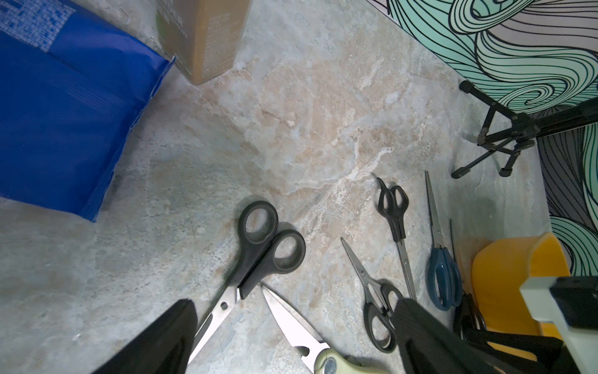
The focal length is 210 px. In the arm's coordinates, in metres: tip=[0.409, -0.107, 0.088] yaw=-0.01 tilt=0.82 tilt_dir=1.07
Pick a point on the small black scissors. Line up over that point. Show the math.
Small black scissors: pixel (393, 212)
Going straight down, the gripper lands at: (251, 282)
Offset right in the picture ≈ 0.165 m
Offset up in the picture ≈ 0.060 m
Picture right, in the arm's axes = (cos(yaw), sin(yaw)) = (cos(-0.01), sin(-0.01)) = (1.000, -0.010)
Picture up, in the arm's axes = (-sin(yaw), cos(yaw)) = (0.010, 1.000)
Move = offset right * picture right + offset up * picture up = 0.165 * (1.000, -0.010) + 0.060 * (0.010, 1.000) = (0.166, 0.058) m
Goal = tip + move = (0.409, -0.107) + (0.166, 0.058) = (0.575, -0.049) m
Distance to move = sqrt(0.166^2 + 0.058^2) = 0.176 m
Lined up to begin with (within 0.02 m)? 0.176 >= 0.02, so no
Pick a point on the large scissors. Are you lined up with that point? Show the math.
Large scissors: pixel (258, 264)
Going straight down, the gripper lands at: (251, 282)
Offset right in the picture ≈ 0.006 m
Offset up in the picture ≈ 0.013 m
Picture right, in the arm's axes = (cos(yaw), sin(yaw)) = (cos(-0.01), sin(-0.01)) = (1.000, -0.010)
Picture up, in the arm's axes = (-sin(yaw), cos(yaw)) = (0.010, 1.000)
Move = offset right * picture right + offset up * picture up = 0.006 * (1.000, -0.010) + 0.013 * (0.010, 1.000) = (0.006, 0.013) m
Goal = tip + move = (0.409, -0.107) + (0.006, 0.013) = (0.415, -0.094) m
Distance to move = sqrt(0.006^2 + 0.013^2) = 0.014 m
Lined up (within 0.02 m)? 0.014 < 0.02, so yes
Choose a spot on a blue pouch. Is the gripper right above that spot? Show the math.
Blue pouch: pixel (82, 75)
Going straight down, the gripper lands at: (251, 282)
Offset right in the picture ≈ -0.108 m
Offset up in the picture ≈ 0.114 m
Picture right, in the arm's axes = (cos(yaw), sin(yaw)) = (cos(-0.01), sin(-0.01)) = (1.000, -0.010)
Picture up, in the arm's axes = (-sin(yaw), cos(yaw)) = (0.010, 1.000)
Move = offset right * picture right + offset up * picture up = -0.108 * (1.000, -0.010) + 0.114 * (0.010, 1.000) = (-0.107, 0.115) m
Goal = tip + move = (0.409, -0.107) + (-0.107, 0.115) = (0.302, 0.008) m
Distance to move = sqrt((-0.107)^2 + 0.115^2) = 0.157 m
Lined up (within 0.02 m)? 0.157 >= 0.02, so no
